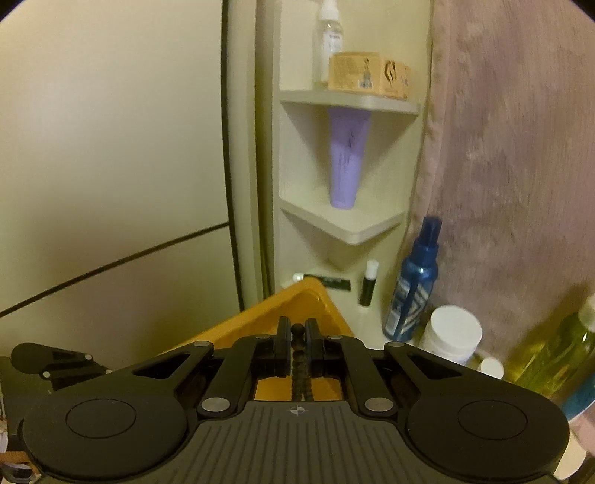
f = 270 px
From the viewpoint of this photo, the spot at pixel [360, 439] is 4 cm away.
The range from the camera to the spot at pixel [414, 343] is 29 cm.
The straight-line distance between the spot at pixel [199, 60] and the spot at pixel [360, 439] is 50 cm.
